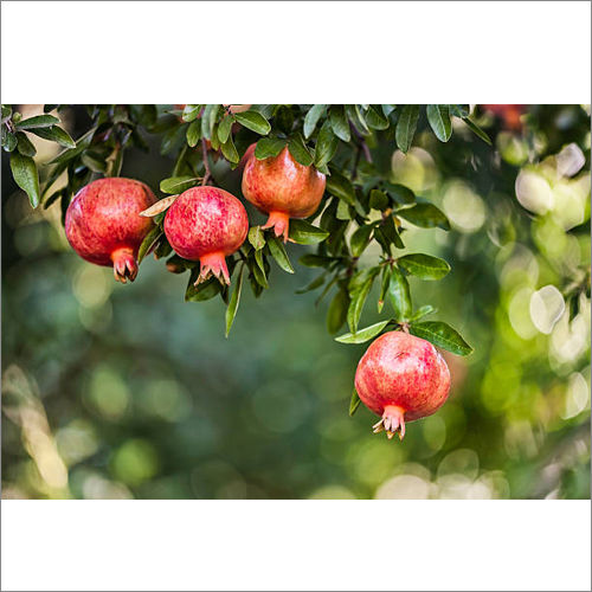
Q: Before I go further, how long is the green leaf located at 235,301 (millimeters)? Roughly is fine. Say it as you would aloud.
A: Sixty-seven millimetres.
Q: What's the as-the-crow-flies distance from the red pomegranate located at 110,224 to the green leaf located at 235,301 (millimeters)? Roughly is fine. Say it as you would aloud.
A: One hundred twenty-nine millimetres.
Q: How much jaw opening does the red pomegranate located at 110,224 require (millimeters)? Roughly is fine. Say it as you would aloud.
A: Seventy-five millimetres.
Q: Does the pomegranate calyx located at 391,422 fit in 50 millimetres of space side to side? Return a boolean.
A: True
Q: how far away is the green leaf located at 235,301 from the camera in this shot
Use millimeters. Roughly is fine. Say it as you would aloud.
A: Nine hundred fifty-eight millimetres.
